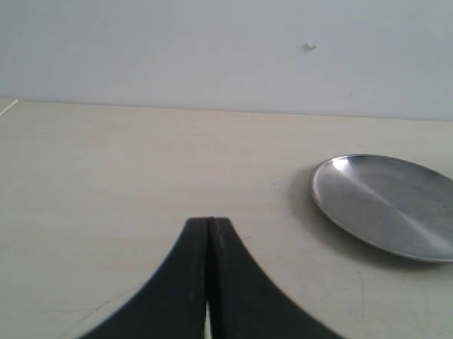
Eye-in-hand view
**How far forward until the jaws are level with the plate @ column 384, row 207 in centimetres? A rough figure will do.**
30 centimeters.

**State whether the plate @ column 384, row 207 appears left or right of the gripper.**
Right.

